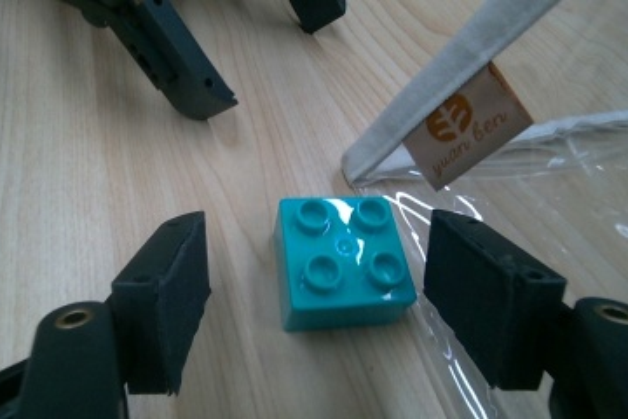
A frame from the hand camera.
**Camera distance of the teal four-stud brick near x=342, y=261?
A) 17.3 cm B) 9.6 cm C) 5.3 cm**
B) 9.6 cm

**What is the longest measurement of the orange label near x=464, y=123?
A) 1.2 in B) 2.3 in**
A) 1.2 in

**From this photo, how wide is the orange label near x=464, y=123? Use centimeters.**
1.7 cm

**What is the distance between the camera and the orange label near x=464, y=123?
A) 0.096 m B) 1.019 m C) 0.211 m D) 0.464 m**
A) 0.096 m

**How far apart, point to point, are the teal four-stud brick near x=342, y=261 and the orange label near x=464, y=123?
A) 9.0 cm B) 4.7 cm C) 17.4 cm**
B) 4.7 cm

